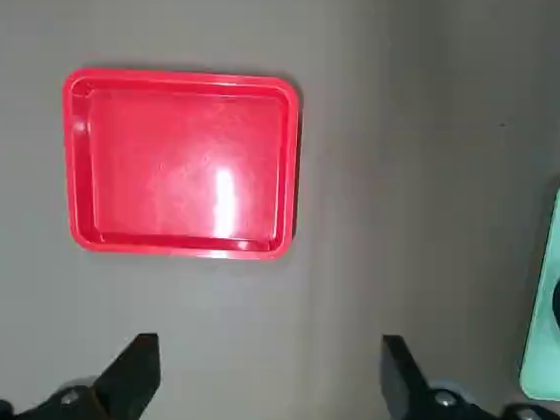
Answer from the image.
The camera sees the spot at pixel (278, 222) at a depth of 59 cm.
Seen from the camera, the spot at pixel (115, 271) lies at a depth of 62 cm.
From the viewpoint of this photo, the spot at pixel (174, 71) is 54 cm away.
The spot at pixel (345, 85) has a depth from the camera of 56 cm.
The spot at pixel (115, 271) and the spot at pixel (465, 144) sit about 58 cm from each other.
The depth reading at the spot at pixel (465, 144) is 57 cm.
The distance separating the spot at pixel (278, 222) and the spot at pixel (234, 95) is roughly 20 cm.
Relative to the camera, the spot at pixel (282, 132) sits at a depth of 57 cm.
